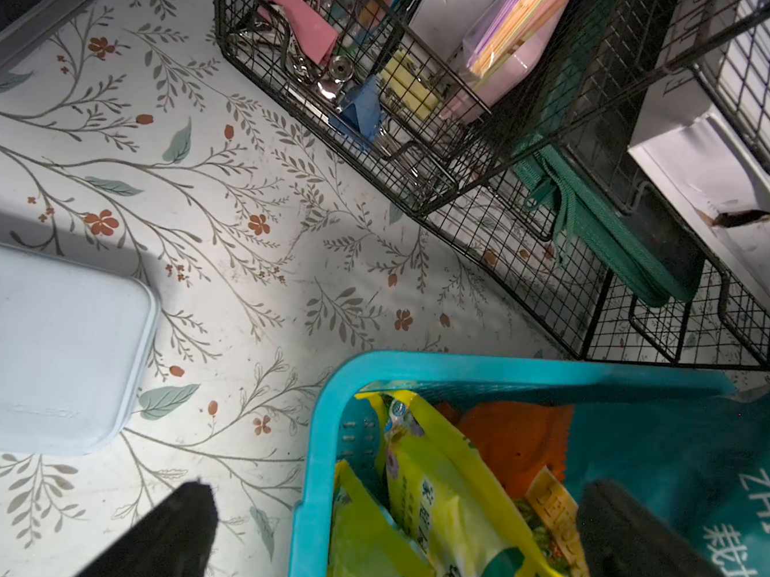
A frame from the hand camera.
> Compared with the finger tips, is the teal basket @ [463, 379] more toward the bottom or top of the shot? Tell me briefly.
The teal basket @ [463, 379] is nearer the top of the shot than the finger tips.
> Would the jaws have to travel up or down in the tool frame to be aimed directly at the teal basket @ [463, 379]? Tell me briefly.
It's down in the gripper's frame.
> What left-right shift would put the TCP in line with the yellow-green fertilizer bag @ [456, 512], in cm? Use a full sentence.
Laterally, the yellow-green fertilizer bag @ [456, 512] lies away from the gripper tips by 2.8 cm to the right.
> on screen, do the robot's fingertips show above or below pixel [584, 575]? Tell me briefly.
In the image, the robot's fingertips are above pixel [584, 575].
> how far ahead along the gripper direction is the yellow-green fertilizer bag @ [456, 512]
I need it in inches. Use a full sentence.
Projected onto the approach axis, the distance from the fingertips to the yellow-green fertilizer bag @ [456, 512] comes to 1.8 in.
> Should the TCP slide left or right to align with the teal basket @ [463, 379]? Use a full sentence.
From the hand's current position, the teal basket @ [463, 379] is to the right.
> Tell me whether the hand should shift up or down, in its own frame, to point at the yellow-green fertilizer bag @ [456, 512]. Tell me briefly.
You'd move down.
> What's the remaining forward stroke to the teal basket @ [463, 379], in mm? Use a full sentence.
For the fingertips to be even with the teal basket @ [463, 379], the arm must advance 98 mm.
